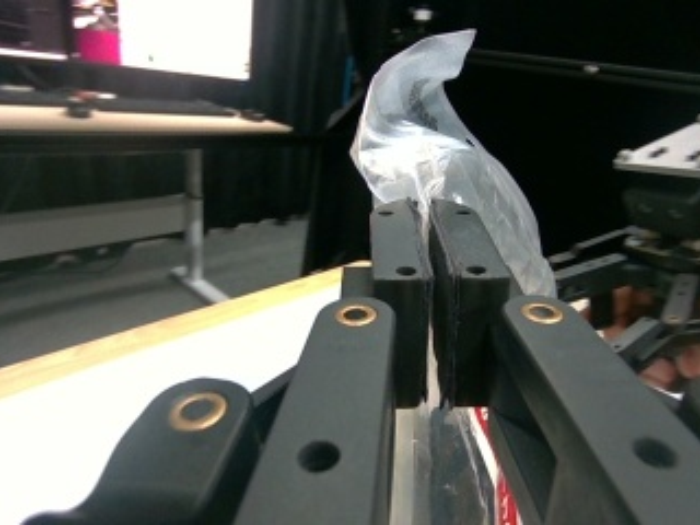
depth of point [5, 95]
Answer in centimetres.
128.1cm
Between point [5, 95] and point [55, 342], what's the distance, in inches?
29.7in
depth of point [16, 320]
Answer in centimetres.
169.2cm
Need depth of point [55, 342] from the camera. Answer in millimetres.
1597mm
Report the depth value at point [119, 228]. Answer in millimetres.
1828mm
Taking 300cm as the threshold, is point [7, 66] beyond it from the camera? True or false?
false
